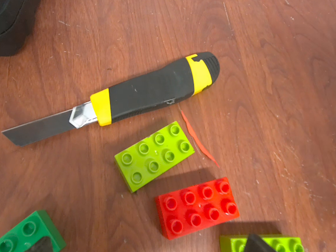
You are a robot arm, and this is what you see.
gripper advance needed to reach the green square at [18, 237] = 26mm
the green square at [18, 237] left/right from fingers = left by 90mm
